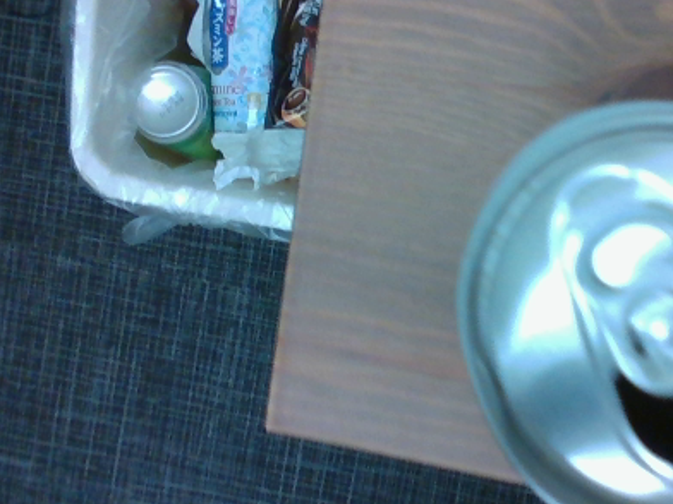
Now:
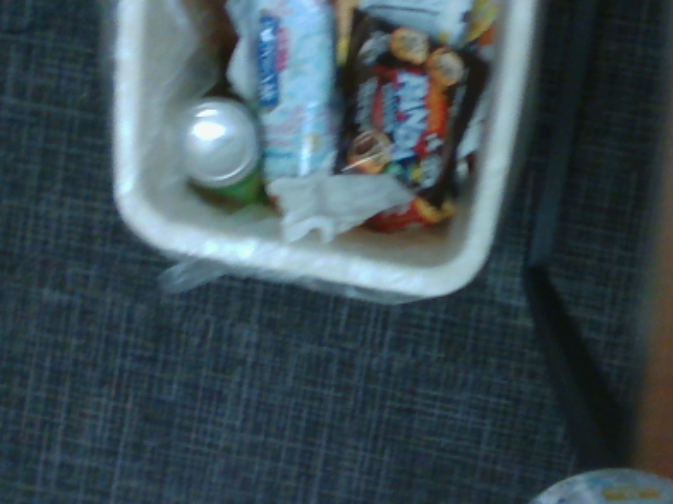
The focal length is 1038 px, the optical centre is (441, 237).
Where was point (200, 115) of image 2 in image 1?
[153, 77]
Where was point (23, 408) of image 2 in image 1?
[38, 366]
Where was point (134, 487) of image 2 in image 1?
[138, 443]
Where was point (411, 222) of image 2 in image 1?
hidden
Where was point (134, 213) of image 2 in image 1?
[84, 166]
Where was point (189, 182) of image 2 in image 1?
[138, 138]
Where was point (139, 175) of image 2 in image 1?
[90, 130]
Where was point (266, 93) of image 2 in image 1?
[217, 56]
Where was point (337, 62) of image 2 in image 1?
[276, 25]
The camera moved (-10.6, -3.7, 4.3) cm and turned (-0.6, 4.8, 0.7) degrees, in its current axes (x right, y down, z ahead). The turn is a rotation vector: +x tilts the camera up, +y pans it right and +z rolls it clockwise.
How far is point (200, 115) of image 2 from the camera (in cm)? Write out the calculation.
Same point in image 1: (153, 77)
Lens distortion: small
Without the rotation = (153, 77) rotated by (0.6, -4.8, -0.7) degrees = (54, 65)
Parallax in x = 54 - 200 = -146 px
Pixels from centre = 54 - 441 = -387 px
Depth = (focal length * move right - pixels from centre * move ahead) / parallax = (1038 * (-10.6) - (-387) * 4.3) / (-146) = (-11002.8 - (-1664.1)) / (-146) = -9338.7 / (-146) = 64.0 cm
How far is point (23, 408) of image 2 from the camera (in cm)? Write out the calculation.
Same point in image 1: (38, 366)
Lens distortion: small
Without the rotation = (38, 366) rotated by (0.6, -4.8, -0.7) degrees = (-63, 365)
Parallax in x = -63 - 23 = -86 px
Pixels from centre = -63 - 441 = -504 px
Depth = (focal length * move right - pixels from centre * move ahead) / parallax = (1038 * (-10.6) - (-504) * 4.3) / (-86) = (-11002.8 - (-2167.2)) / (-86) = -8835.6 / (-86) = 102.7 cm
